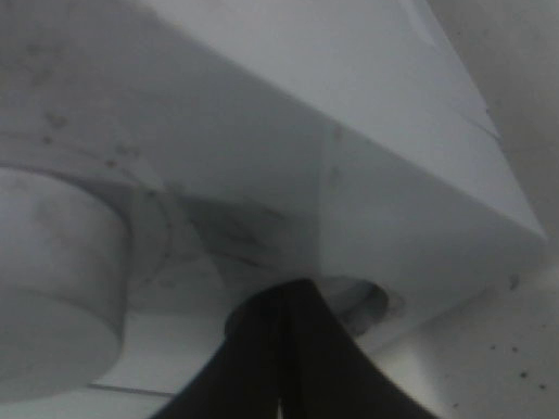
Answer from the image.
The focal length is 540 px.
Prompt: From where this photo was taken, how far away is the spot at pixel (292,353)?
1. 0.092 m 2. 0.033 m 3. 0.055 m
Response: 1

Prompt: what depth is the spot at pixel (478,0) at
1. 0.172 m 2. 0.108 m
Response: 1

Prompt: how about the spot at pixel (355,10), is it farther than 0.21 m from the camera
1. No 2. Yes
Response: 1

Prompt: How far is it from the spot at pixel (119,179) over to the spot at pixel (457,308)?
1. 0.238 m 2. 0.363 m 3. 0.156 m 4. 0.102 m
Response: 4

Prompt: Looking at this photo, is the spot at pixel (329,29) or the spot at pixel (457,308) farther from where the picture was taken?
1. the spot at pixel (457,308) 2. the spot at pixel (329,29)
Response: 1

Prompt: distance camera the spot at pixel (434,210)
1. 0.427 m 2. 0.257 m 3. 0.155 m 4. 0.093 m
Response: 4

Prompt: What's the depth to the spot at pixel (119,179)?
1. 0.124 m 2. 0.075 m 3. 0.205 m
Response: 2

